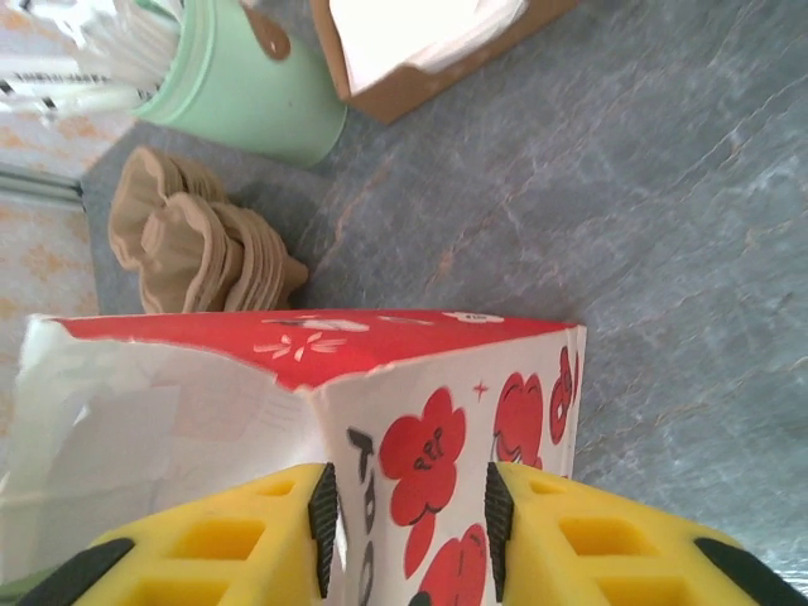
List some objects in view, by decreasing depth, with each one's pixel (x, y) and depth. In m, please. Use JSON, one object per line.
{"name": "brown napkin box", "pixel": [404, 90], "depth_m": 0.365}
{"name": "light green bucket", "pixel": [221, 85], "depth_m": 0.342}

